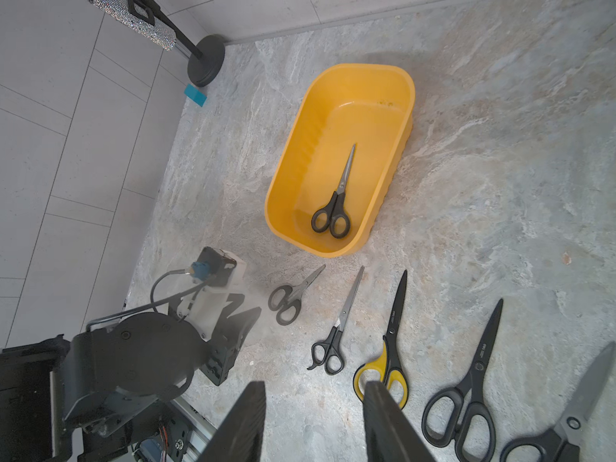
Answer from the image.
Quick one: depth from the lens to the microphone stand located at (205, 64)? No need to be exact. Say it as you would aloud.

six hundred sixty-seven millimetres

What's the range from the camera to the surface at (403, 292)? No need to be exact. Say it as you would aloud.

three hundred forty-four millimetres

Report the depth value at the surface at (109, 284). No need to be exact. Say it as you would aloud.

seven hundred four millimetres

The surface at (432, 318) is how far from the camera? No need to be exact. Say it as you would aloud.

three hundred twenty-two millimetres

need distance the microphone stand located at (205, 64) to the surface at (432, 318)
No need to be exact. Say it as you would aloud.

seven hundred twenty-seven millimetres

